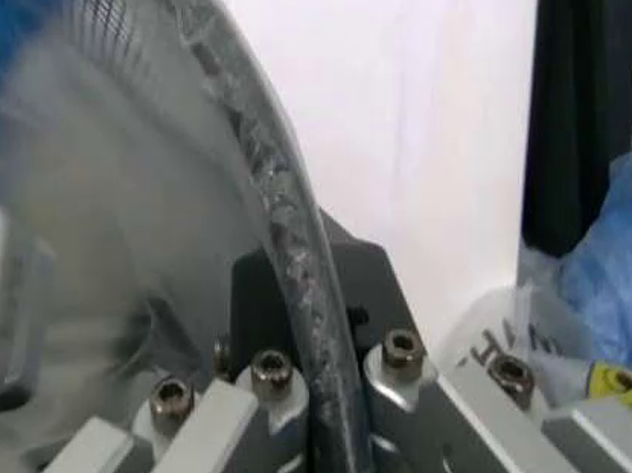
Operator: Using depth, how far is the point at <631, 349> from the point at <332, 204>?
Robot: ~427 mm
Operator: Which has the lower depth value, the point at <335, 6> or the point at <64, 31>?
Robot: the point at <64, 31>
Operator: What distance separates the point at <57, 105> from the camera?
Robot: ~153 mm
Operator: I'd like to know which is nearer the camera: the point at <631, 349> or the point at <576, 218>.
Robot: the point at <631, 349>
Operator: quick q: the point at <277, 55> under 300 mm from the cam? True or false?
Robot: false
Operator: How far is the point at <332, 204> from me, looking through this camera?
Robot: ~441 mm
